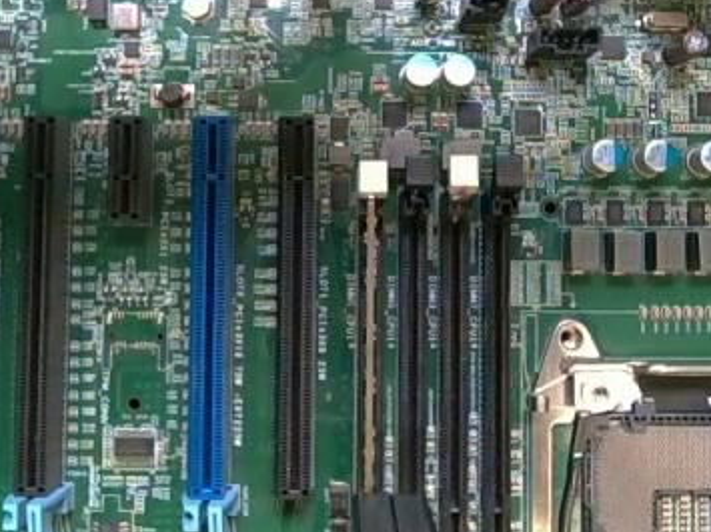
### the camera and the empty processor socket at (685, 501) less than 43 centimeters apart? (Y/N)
Y

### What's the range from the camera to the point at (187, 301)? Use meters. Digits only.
0.195

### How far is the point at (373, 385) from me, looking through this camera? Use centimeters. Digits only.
19.3

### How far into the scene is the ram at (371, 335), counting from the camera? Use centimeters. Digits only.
19.1

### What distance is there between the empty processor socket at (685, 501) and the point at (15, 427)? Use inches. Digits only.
6.5

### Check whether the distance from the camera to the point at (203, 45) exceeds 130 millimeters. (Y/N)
Y

